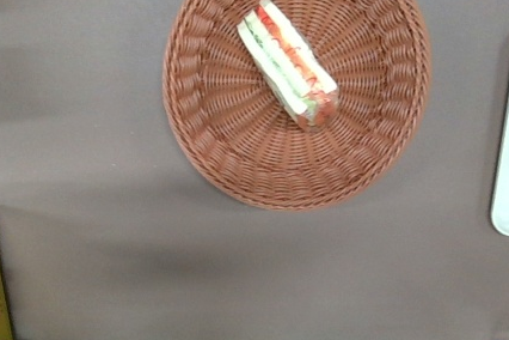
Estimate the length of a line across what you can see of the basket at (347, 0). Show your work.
Real size: about 29.0 cm
Edge pixels: (164, 71), (429, 71)
Apparent size = 429 - 164 = 265 px
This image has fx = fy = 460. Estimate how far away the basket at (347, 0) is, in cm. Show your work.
Distance = focal length * real size / apparent size = 460 * 29.0 / 265 = 50.3 cm
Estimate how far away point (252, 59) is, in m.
0.50
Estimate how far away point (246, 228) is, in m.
0.62
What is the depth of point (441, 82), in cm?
56.0
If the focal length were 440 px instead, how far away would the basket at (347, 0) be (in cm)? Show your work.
Distance = focal length * real size / apparent size = 440 * 29.0 / 265 = 48.2 cm
